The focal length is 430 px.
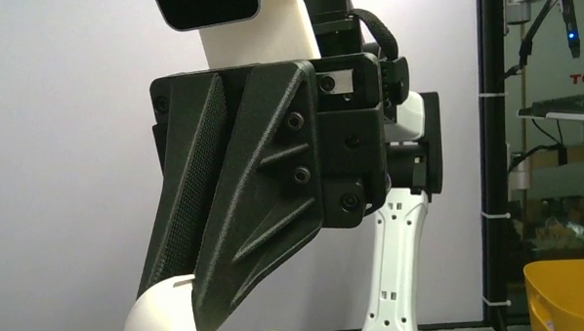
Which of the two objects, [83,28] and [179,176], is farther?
[83,28]

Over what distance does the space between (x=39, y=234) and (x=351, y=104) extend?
78.5 centimetres

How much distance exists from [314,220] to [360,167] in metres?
0.027

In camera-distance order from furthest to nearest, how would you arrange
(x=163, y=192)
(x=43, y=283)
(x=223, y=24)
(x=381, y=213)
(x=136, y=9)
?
(x=43, y=283) > (x=136, y=9) > (x=381, y=213) > (x=223, y=24) > (x=163, y=192)

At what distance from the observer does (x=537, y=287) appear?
26.18 inches

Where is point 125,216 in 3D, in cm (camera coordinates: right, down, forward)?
(-30.6, 9.3, 75.8)

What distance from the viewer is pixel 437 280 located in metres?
0.787

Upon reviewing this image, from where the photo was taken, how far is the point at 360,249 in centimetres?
78.1

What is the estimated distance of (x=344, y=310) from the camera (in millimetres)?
795

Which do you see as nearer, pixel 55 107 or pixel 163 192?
pixel 163 192

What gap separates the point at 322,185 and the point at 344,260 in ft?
2.109

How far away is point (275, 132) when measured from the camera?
14.4cm

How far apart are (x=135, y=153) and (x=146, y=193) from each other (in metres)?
0.075

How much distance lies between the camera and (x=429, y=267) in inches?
30.80

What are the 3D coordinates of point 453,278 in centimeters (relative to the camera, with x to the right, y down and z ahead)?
(29.1, 20.5, 78.7)

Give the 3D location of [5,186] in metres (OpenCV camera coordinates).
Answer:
(-0.531, 0.038, 0.745)

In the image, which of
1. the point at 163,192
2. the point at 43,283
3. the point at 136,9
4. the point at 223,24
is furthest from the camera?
the point at 43,283

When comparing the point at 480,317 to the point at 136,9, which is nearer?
the point at 136,9

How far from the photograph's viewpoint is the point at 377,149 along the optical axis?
16.4 cm

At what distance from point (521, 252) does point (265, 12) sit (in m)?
3.070

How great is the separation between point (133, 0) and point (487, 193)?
688 mm

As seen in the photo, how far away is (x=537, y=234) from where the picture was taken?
2883 mm

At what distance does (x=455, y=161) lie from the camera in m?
0.756
